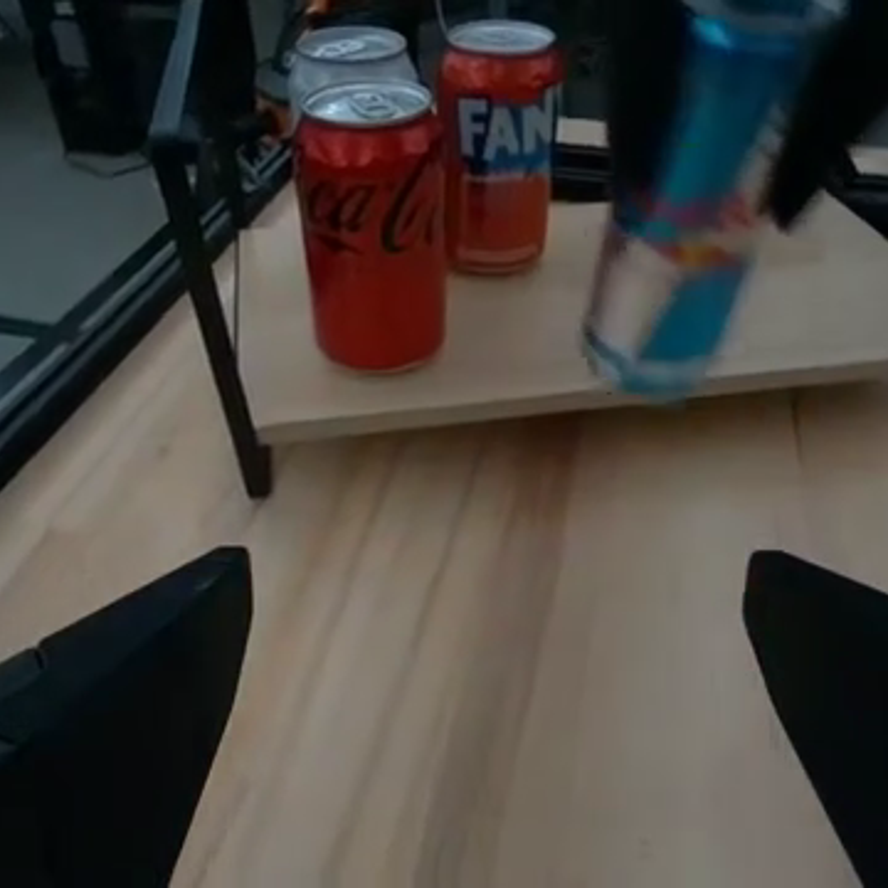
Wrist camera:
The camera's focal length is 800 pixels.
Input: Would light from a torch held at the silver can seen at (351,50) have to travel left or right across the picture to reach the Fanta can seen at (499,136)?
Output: right
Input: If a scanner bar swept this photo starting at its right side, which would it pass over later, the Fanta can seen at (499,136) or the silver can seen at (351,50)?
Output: the silver can
